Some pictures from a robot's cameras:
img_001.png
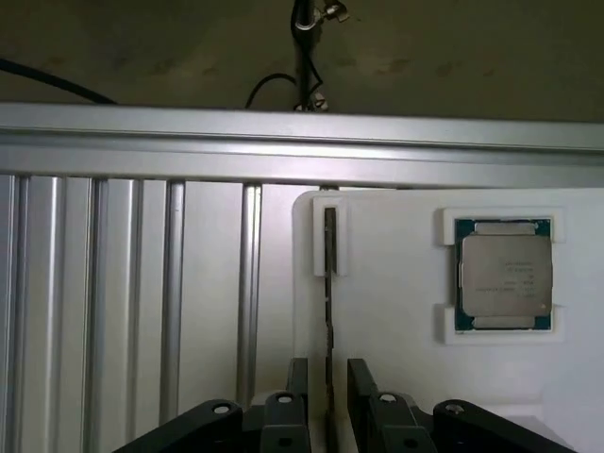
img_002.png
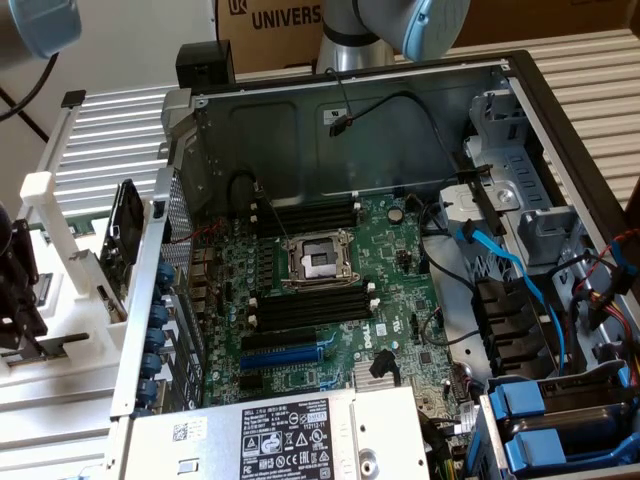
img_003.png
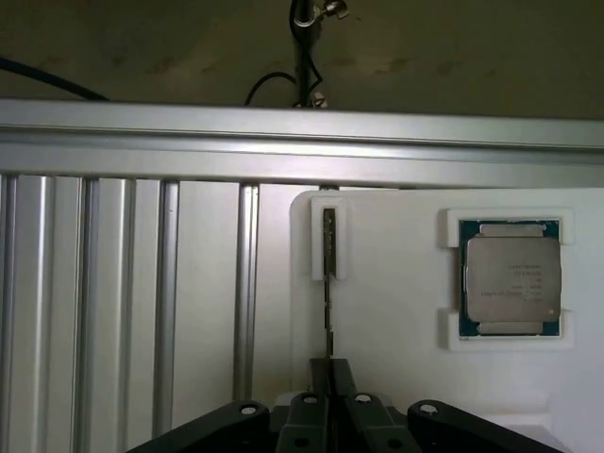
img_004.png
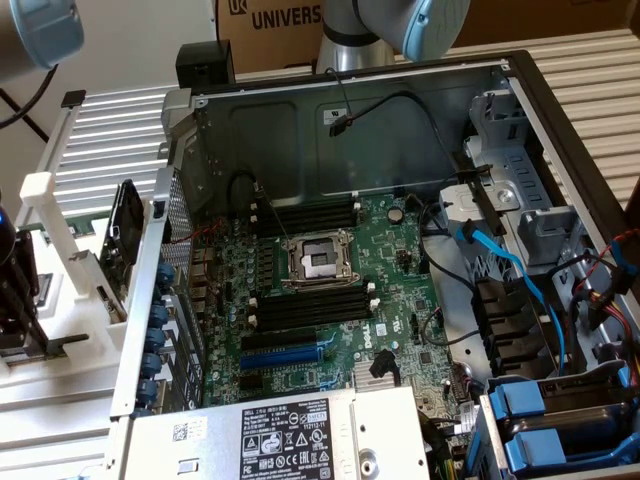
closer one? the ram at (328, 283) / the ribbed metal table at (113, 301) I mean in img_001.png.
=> the ram
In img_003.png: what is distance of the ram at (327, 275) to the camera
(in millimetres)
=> ~154 millimeters
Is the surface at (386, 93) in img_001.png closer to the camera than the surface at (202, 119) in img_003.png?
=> no
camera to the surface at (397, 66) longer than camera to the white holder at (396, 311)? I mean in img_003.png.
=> yes
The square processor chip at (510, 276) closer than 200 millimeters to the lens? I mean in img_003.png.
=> yes
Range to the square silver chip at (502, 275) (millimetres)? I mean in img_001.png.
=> ~170 millimeters
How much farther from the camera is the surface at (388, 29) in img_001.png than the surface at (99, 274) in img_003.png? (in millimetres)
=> 893 millimeters
